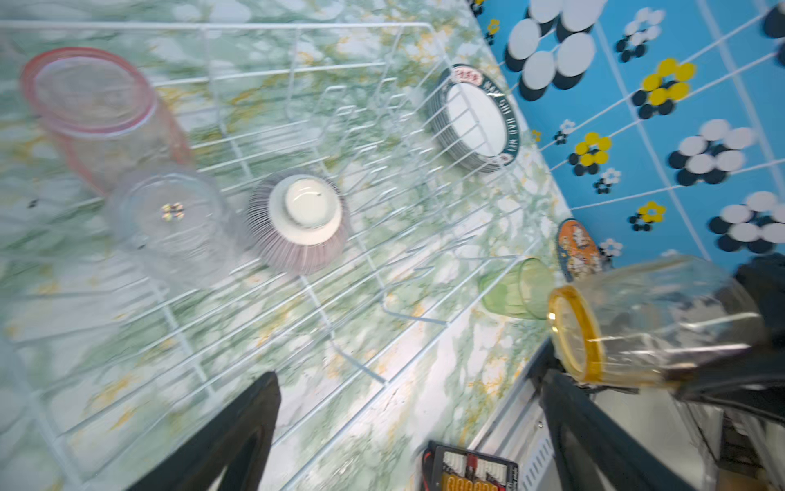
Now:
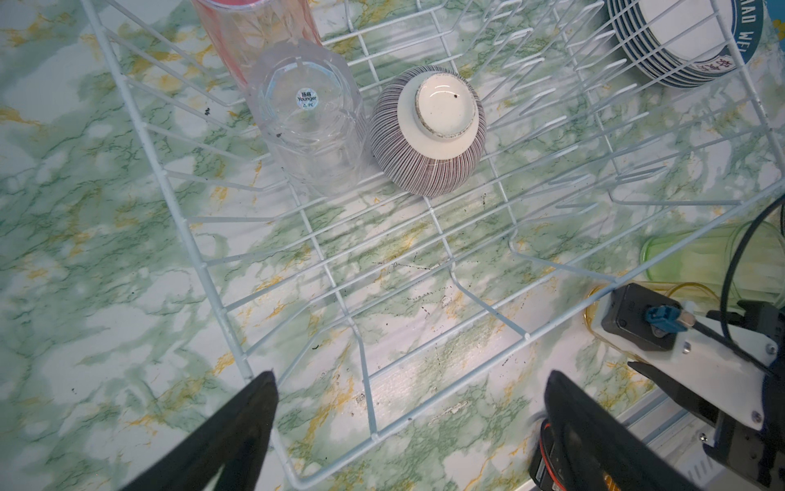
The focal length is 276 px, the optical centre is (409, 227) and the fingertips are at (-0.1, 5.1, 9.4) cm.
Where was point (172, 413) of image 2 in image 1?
out of view
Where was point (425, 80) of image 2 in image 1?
[291, 184]
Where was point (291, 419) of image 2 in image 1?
out of view
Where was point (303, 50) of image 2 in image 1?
[170, 167]
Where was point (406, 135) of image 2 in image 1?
[277, 227]
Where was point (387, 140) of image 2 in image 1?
[260, 231]
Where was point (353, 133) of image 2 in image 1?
[223, 235]
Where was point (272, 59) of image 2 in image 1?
[135, 177]
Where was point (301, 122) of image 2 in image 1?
[167, 233]
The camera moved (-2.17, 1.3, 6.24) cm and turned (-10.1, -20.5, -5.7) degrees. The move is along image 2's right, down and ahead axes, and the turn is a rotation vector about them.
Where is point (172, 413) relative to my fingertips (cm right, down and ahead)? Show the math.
Same point in image 1: out of view, so can't triangulate
Estimated depth: about 23.8 cm
Right of the camera: about -20.6 cm
Down from the camera: about 15.0 cm
From the fingertips = (right, down, depth) - fingertips = (-20.6, 15.0, 23.8) - (-0.1, 5.1, 9.4) = (-20.5, 9.9, 14.4) cm
Between the fingers? no
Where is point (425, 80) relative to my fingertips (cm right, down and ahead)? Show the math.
Same point in image 1: (291, 184)
Lens distortion: small, but non-square pixels can throw off triangulation
Estimated depth: about 21.2 cm
Right of the camera: about 1.2 cm
Down from the camera: about -10.5 cm
From the fingertips = (right, down, depth) - fingertips = (1.2, -10.5, 21.2) - (-0.1, 5.1, 9.4) = (1.3, -15.6, 11.8) cm
Between the fingers? no
